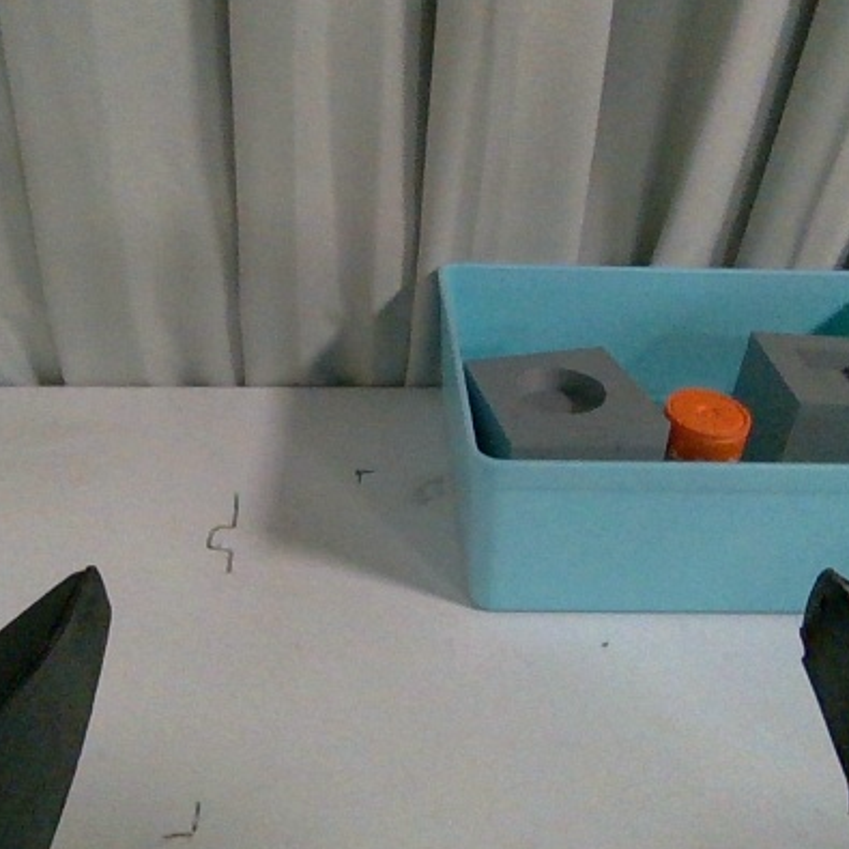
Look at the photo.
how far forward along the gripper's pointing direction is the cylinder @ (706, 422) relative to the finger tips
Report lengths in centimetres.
Roughly 30.4 cm.

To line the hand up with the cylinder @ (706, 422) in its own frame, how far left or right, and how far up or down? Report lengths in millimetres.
Aligning the claw with the cylinder @ (706, 422) in gripper coordinates takes 172 mm to the right and 165 mm down.

